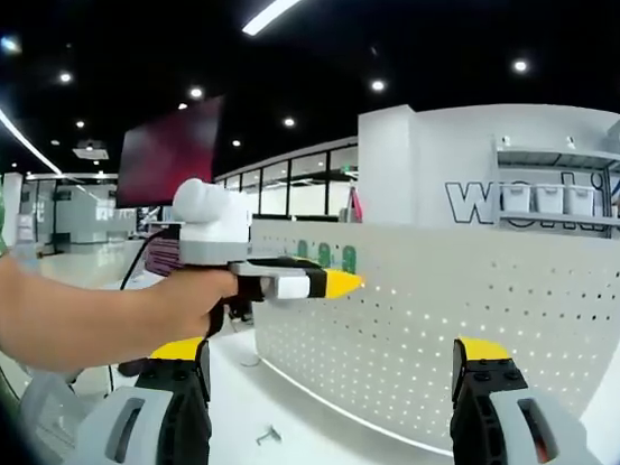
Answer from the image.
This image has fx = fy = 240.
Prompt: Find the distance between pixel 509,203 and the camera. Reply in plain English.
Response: Its depth is about 1.440 m.

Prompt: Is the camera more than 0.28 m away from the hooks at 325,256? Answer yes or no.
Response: yes

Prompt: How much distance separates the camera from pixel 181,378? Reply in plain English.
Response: Maybe 0.068 m.

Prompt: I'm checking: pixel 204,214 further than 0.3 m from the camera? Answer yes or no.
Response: no

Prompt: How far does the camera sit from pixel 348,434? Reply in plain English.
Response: That's 0.306 m.

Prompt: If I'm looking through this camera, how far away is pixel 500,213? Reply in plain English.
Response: Somewhere near 1.500 m.

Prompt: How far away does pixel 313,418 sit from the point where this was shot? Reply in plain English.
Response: Roughly 0.355 m.

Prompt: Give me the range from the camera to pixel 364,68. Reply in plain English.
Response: Roughly 2.400 m from the viewpoint.

